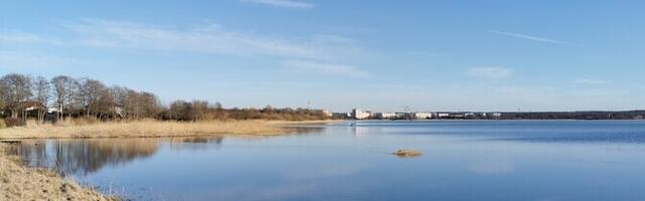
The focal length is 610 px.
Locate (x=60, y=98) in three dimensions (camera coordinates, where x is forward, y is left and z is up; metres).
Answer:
(57.22, 24.39, 0.14)

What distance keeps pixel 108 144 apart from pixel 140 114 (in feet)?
117

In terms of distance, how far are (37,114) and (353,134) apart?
3188cm

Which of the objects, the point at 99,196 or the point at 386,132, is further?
the point at 386,132

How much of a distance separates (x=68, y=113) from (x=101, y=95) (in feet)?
12.3

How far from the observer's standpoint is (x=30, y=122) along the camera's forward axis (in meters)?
40.0

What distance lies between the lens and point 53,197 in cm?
978

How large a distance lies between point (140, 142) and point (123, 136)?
5.68 metres

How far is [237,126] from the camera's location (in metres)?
49.2

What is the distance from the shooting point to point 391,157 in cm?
2316

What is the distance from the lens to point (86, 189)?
1209 centimetres

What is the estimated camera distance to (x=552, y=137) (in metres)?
43.5

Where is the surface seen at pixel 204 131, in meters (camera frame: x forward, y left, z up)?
(44.62, 8.61, -2.24)

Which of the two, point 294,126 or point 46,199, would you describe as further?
point 294,126

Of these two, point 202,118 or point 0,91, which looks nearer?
point 0,91

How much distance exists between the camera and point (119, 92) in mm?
66000

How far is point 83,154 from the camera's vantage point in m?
24.7

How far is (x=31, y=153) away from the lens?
24125 mm

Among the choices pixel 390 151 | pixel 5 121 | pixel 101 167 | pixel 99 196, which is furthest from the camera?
pixel 5 121

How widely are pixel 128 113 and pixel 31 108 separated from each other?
947 centimetres

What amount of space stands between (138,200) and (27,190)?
96.6 inches

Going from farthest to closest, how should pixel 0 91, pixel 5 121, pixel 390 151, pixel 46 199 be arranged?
pixel 0 91 → pixel 5 121 → pixel 390 151 → pixel 46 199

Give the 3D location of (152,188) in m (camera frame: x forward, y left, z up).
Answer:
(14.25, 3.94, -2.05)
